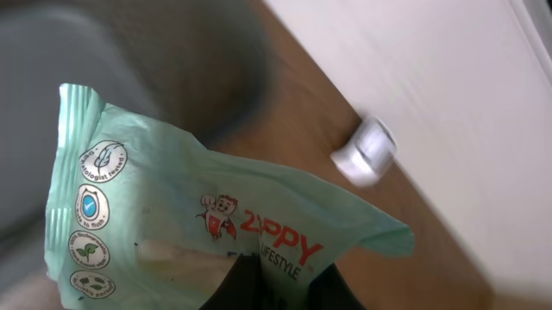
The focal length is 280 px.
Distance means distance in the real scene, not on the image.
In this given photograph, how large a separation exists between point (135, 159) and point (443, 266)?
958 millimetres

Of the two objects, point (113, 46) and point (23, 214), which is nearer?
point (23, 214)

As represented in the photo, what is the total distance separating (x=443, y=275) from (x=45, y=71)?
1.030 meters

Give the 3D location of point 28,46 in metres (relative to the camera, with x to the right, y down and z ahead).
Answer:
(-0.331, -0.144, 0.369)

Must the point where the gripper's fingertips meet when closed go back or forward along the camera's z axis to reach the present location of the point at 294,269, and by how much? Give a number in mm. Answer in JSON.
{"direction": "back", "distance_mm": 24}

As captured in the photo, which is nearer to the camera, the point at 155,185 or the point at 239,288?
the point at 239,288

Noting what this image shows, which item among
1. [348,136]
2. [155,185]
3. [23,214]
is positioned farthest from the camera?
[348,136]

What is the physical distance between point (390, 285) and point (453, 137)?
385mm

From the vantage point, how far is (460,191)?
0.745 meters

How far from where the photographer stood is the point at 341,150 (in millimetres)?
604

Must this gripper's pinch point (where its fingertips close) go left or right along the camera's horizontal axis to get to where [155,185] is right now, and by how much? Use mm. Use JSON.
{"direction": "left", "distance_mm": 46}

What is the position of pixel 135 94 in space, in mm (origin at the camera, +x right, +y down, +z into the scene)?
(-222, -96, 435)

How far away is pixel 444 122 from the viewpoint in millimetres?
599

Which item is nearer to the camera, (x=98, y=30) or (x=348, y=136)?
(x=98, y=30)

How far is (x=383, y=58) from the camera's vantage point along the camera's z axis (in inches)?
21.69

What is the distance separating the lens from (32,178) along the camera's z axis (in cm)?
35.0

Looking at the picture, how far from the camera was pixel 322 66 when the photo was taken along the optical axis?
2.119 feet

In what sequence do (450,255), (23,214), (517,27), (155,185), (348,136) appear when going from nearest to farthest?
(155,185)
(23,214)
(517,27)
(348,136)
(450,255)

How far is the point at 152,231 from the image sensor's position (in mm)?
105

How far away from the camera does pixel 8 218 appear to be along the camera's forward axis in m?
0.334

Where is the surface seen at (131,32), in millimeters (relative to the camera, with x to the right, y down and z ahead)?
(-236, -199, 447)

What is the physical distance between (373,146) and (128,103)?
1.560 feet

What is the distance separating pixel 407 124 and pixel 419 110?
0.053 m

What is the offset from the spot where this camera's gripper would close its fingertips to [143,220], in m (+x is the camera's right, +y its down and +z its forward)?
(-0.050, -0.009, 0.010)

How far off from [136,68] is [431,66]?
516 millimetres

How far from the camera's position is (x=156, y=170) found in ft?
0.362

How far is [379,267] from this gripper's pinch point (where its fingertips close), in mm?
673
